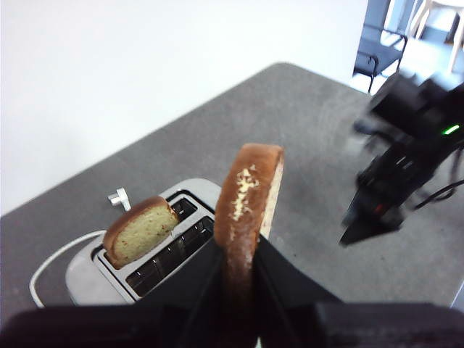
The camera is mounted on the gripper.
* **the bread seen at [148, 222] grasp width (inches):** 2.5
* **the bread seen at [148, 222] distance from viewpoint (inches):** 18.1
